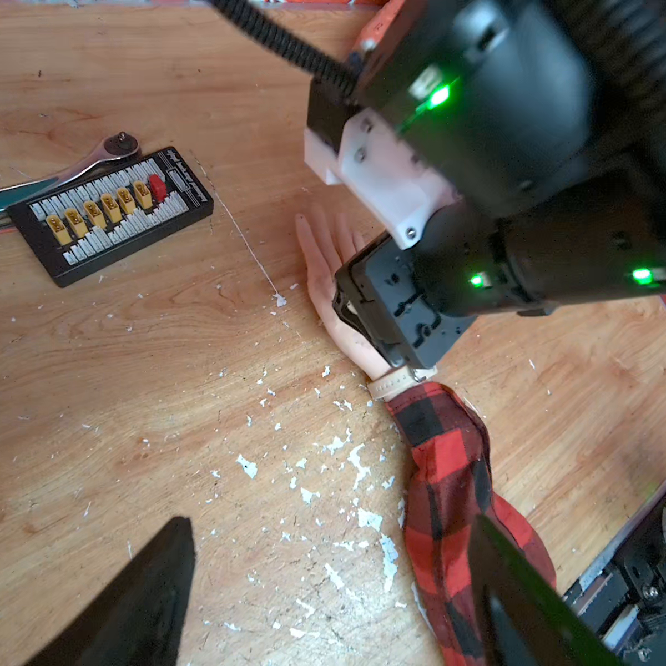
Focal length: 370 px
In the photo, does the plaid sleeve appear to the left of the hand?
No.

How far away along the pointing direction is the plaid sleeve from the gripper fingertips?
Around 14.5 centimeters.

